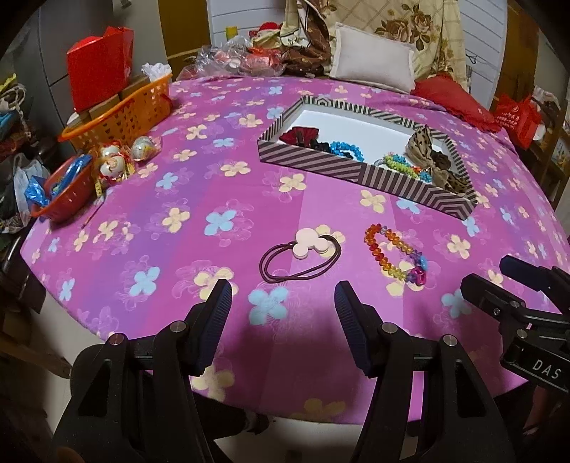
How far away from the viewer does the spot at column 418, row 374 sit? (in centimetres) 13.7 centimetres.
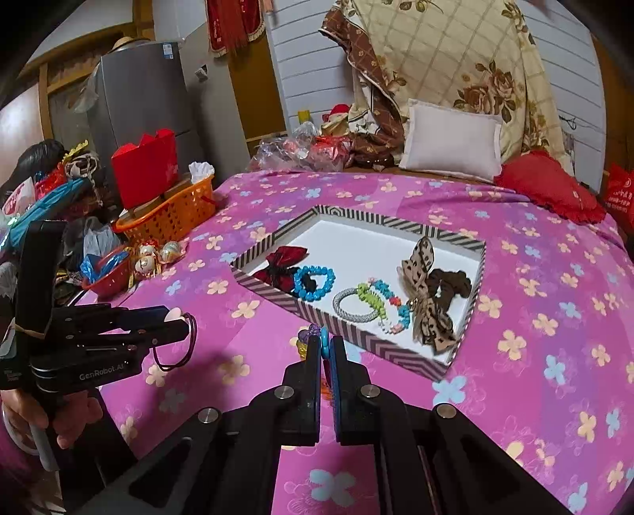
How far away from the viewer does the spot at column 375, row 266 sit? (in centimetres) 35.6 centimetres.
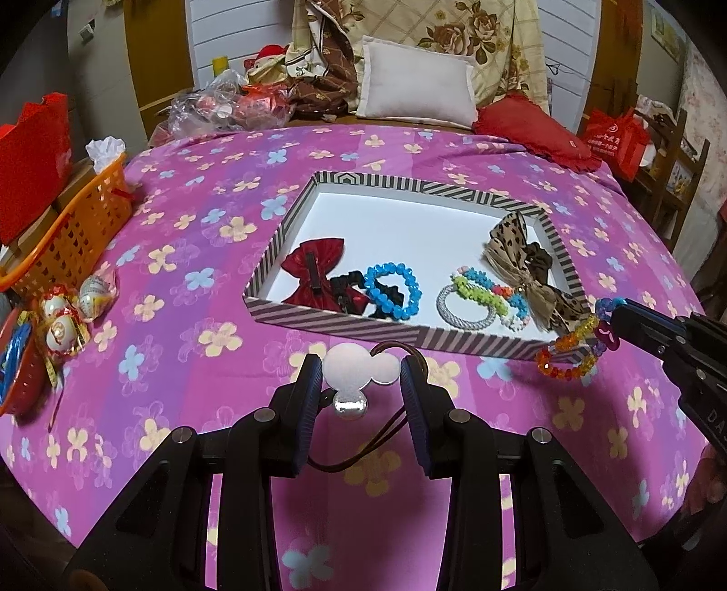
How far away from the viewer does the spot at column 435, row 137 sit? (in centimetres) 54.3 centimetres.
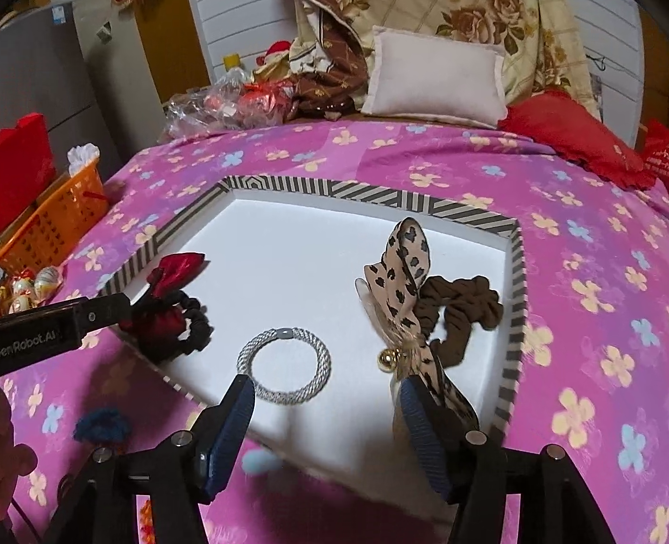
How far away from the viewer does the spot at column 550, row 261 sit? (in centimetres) 22.3 centimetres.
